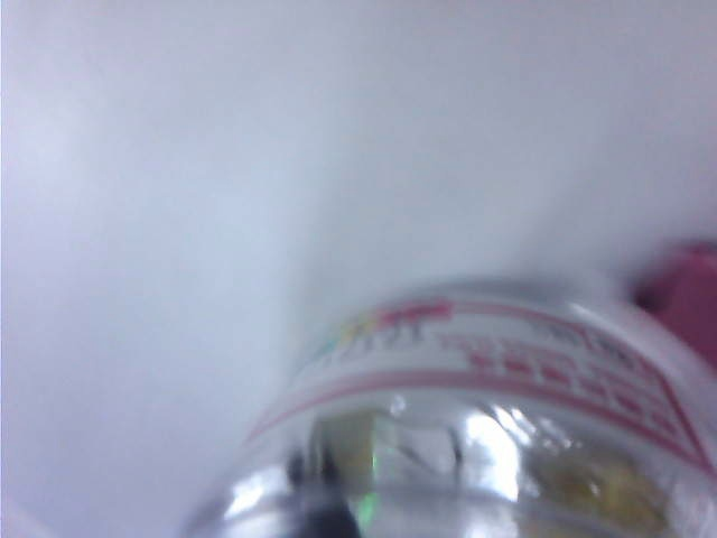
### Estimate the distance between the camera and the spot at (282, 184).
It's 11.1 centimetres away.

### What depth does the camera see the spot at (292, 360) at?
The depth is 12.4 centimetres.

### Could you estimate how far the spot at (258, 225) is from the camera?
Somewhere near 11.5 centimetres.

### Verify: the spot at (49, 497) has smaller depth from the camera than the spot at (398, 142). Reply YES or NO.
NO

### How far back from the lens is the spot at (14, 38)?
I'd say 11.4 centimetres.

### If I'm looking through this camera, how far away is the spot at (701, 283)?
9.7 centimetres, roughly.

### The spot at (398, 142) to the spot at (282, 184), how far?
~2.7 centimetres

